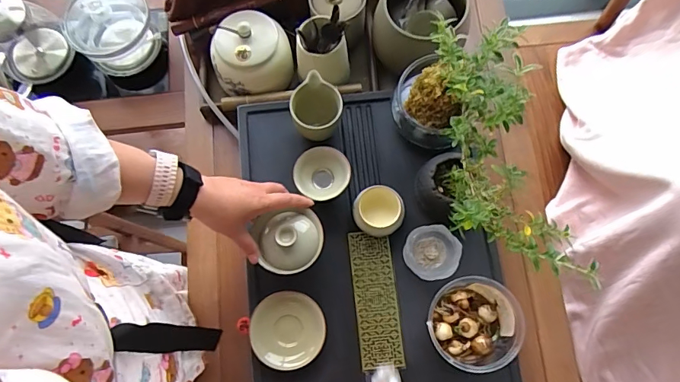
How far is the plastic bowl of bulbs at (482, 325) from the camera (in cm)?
57.0
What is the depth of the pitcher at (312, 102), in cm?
65.7
